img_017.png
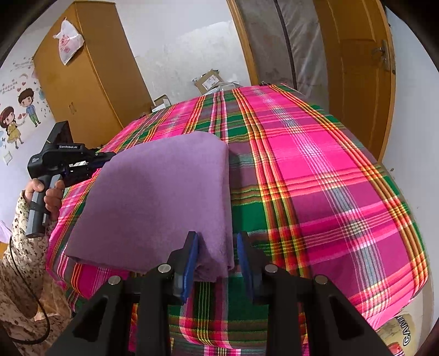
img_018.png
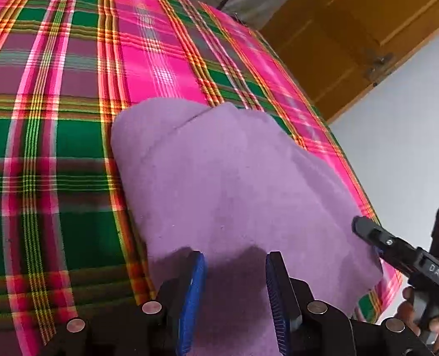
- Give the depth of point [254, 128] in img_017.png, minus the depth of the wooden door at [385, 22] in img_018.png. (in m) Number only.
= -0.626
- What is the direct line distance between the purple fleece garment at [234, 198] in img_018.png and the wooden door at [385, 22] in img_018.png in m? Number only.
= 1.376
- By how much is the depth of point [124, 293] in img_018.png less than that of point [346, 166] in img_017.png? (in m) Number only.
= 0.040
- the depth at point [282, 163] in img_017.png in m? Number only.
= 0.210
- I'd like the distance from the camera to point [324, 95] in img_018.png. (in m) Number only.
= 1.222
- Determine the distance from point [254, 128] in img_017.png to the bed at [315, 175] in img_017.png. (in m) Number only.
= 0.166
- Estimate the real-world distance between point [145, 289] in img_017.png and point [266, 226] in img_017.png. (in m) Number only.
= 0.121
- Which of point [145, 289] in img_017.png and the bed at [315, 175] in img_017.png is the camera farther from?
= bed at [315, 175] in img_017.png
